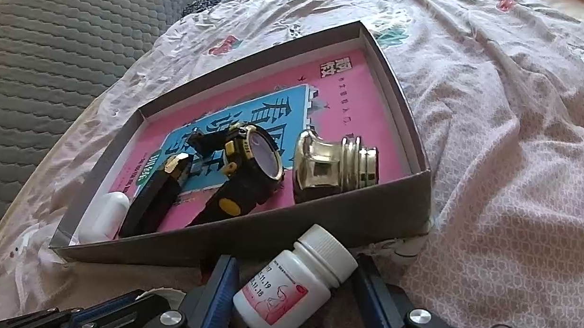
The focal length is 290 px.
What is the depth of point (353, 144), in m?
0.121
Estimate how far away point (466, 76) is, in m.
0.193
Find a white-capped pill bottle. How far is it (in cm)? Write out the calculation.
Location: (298, 281)
Endpoints: (271, 260), (317, 309)
Size in the image = √((317 - 271)² + (309 - 260)²) = 67 px
Real size ≈ 2.5 cm
Depth = focal length · real size / size in the image = 290 · 2.5 / 67 = 10.8 cm
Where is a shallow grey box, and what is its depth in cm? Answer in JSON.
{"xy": [395, 208], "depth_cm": 11.4}
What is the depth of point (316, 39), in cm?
27.4
